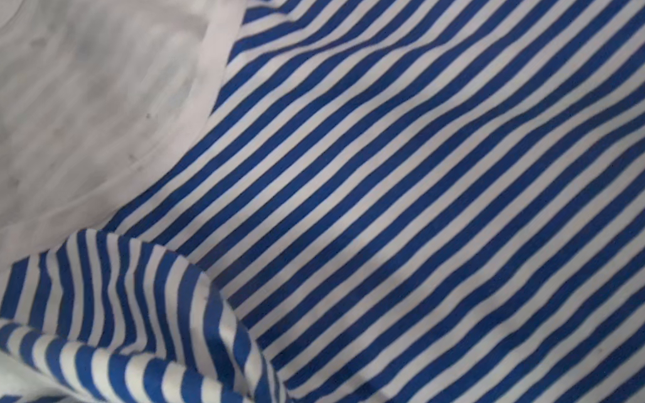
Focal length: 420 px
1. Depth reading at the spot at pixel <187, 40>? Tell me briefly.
Depth: 180 mm.
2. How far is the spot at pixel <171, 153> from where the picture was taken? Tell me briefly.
Approximately 174 mm.
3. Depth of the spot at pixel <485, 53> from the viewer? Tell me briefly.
Close to 177 mm.
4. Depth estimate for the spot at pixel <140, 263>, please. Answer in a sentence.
The spot at pixel <140, 263> sits about 159 mm away.
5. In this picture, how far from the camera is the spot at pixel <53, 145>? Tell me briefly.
Looks like 173 mm.
